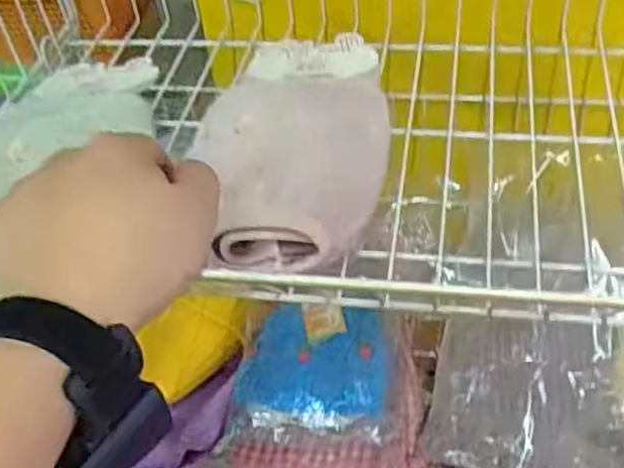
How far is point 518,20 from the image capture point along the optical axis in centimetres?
64.6

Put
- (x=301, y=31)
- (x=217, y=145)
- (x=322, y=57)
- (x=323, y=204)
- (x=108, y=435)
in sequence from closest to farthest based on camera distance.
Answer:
1. (x=108, y=435)
2. (x=323, y=204)
3. (x=217, y=145)
4. (x=322, y=57)
5. (x=301, y=31)

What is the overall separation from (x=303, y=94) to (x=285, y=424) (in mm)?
329

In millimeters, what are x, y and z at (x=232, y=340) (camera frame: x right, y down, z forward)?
(-85, 114, 785)

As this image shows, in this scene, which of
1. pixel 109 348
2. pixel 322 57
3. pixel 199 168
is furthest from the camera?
pixel 322 57

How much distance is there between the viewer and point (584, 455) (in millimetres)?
617

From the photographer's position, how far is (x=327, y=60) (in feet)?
2.068

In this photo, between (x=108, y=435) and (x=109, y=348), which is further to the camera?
(x=108, y=435)

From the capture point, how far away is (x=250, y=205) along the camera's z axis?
1.518 feet

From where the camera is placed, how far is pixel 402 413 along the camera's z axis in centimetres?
68.8

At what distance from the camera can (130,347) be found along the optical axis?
290 mm

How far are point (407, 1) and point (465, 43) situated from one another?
0.222 feet

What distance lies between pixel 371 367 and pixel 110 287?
1.458ft

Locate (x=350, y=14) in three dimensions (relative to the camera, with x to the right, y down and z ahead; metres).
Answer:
(0.037, -0.209, 0.694)

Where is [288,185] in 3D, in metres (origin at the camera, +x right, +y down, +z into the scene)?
(-0.015, -0.031, 0.463)

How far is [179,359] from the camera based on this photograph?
29.13 inches

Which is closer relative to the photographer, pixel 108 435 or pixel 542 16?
pixel 108 435

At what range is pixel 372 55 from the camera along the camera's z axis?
630mm

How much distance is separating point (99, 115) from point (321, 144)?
0.659 ft

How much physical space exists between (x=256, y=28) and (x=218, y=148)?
0.240 metres

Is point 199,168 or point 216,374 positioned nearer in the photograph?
point 199,168

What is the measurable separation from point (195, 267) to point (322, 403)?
1.226ft

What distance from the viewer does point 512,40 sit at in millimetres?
653
